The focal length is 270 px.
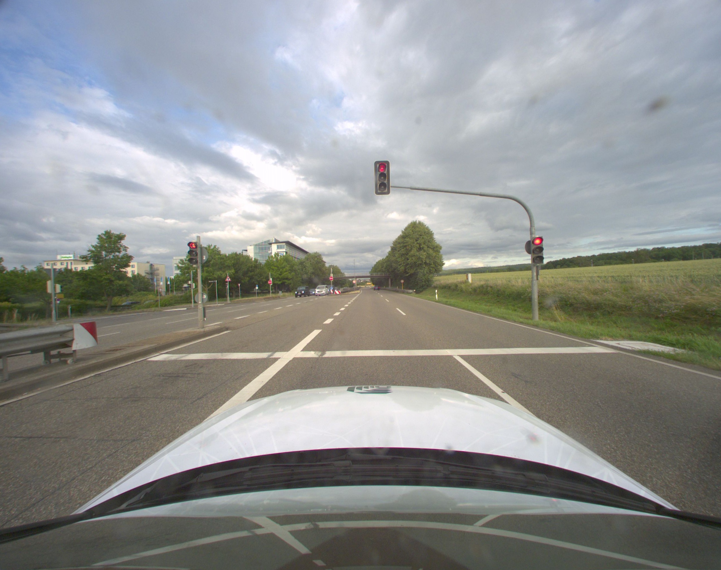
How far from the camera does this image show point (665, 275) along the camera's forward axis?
16.0 meters

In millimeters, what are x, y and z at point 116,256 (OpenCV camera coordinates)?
(-42265, -4511, 45751)

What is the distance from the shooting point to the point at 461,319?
37.9ft

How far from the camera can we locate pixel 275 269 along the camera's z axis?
78.3 metres

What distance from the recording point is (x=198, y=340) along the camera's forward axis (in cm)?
815

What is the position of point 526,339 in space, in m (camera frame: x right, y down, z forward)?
(4.28, 1.48, 7.17)

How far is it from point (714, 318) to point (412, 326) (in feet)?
28.5

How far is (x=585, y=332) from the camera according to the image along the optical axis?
7859 mm

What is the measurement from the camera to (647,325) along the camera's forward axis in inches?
364

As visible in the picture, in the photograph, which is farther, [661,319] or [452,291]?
[452,291]

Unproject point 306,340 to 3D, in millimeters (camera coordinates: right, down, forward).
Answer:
(-1650, 1587, 7566)

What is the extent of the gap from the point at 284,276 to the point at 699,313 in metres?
77.8

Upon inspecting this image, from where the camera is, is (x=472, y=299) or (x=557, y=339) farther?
(x=472, y=299)

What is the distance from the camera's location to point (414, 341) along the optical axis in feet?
23.7

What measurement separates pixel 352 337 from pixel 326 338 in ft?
2.51

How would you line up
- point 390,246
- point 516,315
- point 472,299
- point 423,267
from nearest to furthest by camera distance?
1. point 516,315
2. point 472,299
3. point 423,267
4. point 390,246

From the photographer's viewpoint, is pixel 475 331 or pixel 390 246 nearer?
pixel 475 331

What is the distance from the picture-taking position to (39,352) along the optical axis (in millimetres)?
5019

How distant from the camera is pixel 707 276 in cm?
1358

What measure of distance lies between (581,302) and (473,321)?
617cm

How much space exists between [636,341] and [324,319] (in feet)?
34.0

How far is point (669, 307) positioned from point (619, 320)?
56.7 inches

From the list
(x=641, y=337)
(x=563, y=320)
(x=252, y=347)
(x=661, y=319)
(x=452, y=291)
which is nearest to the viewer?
(x=252, y=347)
